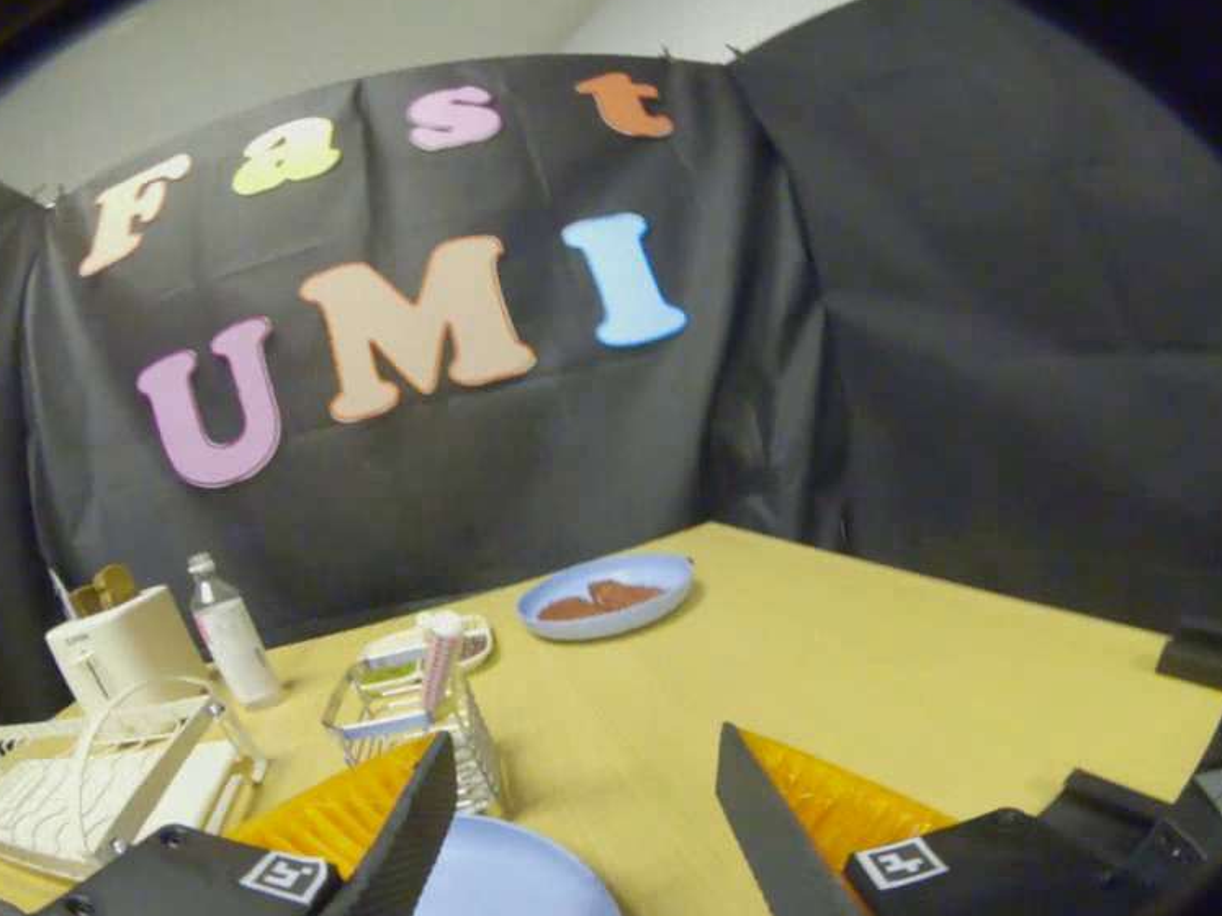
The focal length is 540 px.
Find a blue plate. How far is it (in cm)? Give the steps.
Pixel: (640, 570)
Edge pixels: (520, 616), (692, 578)
Size in pixels = √((692 − 520)² + (616 − 578)²) = 176 px
Physical size ≈ 19.5 cm
Depth = focal length × physical size ÷ size in pixels = 540 × 19.5 ÷ 176 = 59.8 cm
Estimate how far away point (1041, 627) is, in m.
0.284
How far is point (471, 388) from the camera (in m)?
0.878
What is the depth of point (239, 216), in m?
0.743
